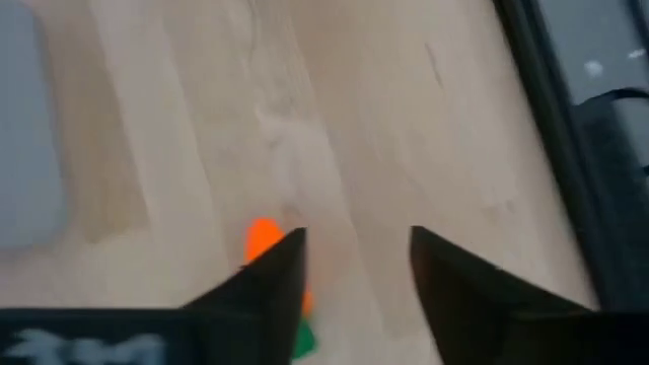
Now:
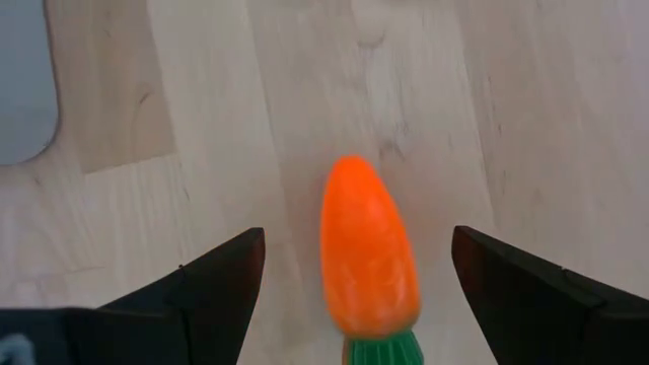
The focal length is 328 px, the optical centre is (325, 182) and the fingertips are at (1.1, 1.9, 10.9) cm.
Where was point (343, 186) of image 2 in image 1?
[257, 238]
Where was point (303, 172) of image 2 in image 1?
[237, 232]
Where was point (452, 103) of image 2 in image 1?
[327, 177]
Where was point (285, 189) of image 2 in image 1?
[225, 245]
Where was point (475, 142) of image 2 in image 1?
[343, 199]
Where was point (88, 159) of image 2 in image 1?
[90, 234]
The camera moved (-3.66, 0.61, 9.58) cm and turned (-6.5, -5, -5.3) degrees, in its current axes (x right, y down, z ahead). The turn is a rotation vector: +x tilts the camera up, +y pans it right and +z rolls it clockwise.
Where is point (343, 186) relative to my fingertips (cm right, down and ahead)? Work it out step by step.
In image 1: (257, 238)
Lens distortion: small
Without the rotation = (257, 238) rotated by (6.5, 5, 5.3) degrees = (284, 195)
Parallax in x = 284 - 343 = -59 px
Pixels from centre = 284 - 325 = -41 px
Depth = (focal length * move right - pixels from centre * move ahead) / parallax = (328 * (-3.66) - (-41) * 9.58) / (-59) = (-1200.48 - (-392.78)) / (-59) = -807.7 / (-59) = 13.7 cm
Right of the camera = (x - centre x) * depth / focal length = (343 - 325) * 13.7 / 328 = 0.8 cm
Down from the camera = (y - centre y) * depth / focal length = (186 - 182) * 13.7 / 328 = 0.2 cm
From the fingertips = (right, down, depth) - fingertips = (0.8, 0.2, 13.7) - (1.1, 1.9, 10.9) = (-0.3, -1.7, 2.8) cm
If I closed now, would that point be between the fingertips? no
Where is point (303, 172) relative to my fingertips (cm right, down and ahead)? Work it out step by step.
In image 1: (237, 232)
Lens distortion: small
Without the rotation = (237, 232) rotated by (6.5, 5, 5.3) degrees = (265, 187)
Parallax in x = 265 - 303 = -38 px
Pixels from centre = 265 - 325 = -60 px
Depth = (focal length * move right - pixels from centre * move ahead) / parallax = (328 * (-3.66) - (-60) * 9.58) / (-38) = (-1200.48 - (-574.8)) / (-38) = -625.68 / (-38) = 16.5 cm
Right of the camera = (x - centre x) * depth / focal length = (303 - 325) * 16.5 / 328 = -1.1 cm
Down from the camera = (y - centre y) * depth / focal length = (172 - 182) * 16.5 / 328 = -0.5 cm
From the fingertips = (right, down, depth) - fingertips = (-1.1, -0.5, 16.5) - (1.1, 1.9, 10.9) = (-2.2, -2.4, 5.6) cm
If I closed now, would that point be between the fingertips? no
